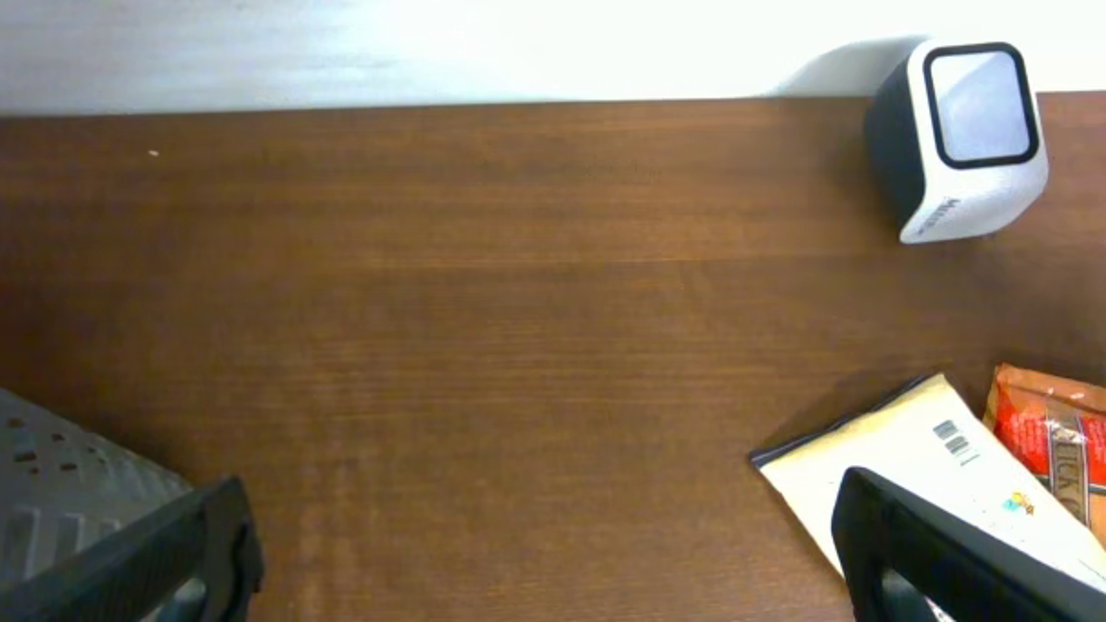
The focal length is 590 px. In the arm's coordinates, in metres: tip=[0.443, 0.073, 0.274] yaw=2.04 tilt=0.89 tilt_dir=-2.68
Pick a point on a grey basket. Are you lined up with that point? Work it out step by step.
Grey basket: pixel (59, 486)
Going straight down, the gripper lands at: (540, 553)
Offset right in the image ≈ -0.180 m
Offset up in the image ≈ 0.017 m
Image right, in the arm's axes = (cos(yaw), sin(yaw)) = (cos(2.04), sin(2.04)) = (-0.452, 0.892)
Image up, in the arm's axes = (-sin(yaw), cos(yaw)) = (-0.892, -0.452)
Move = offset right · image right + offset up · image up = -0.180 · (-0.452, 0.892) + 0.017 · (-0.892, -0.452) = (0.066, -0.168) m
Target = tip + move = (0.443, 0.073) + (0.066, -0.168) = (0.509, -0.095) m
Distance to move = √(0.066² + (-0.168)²) = 0.180 m
Lined up (within 0.02 m)? 0.180 ≥ 0.02, so no
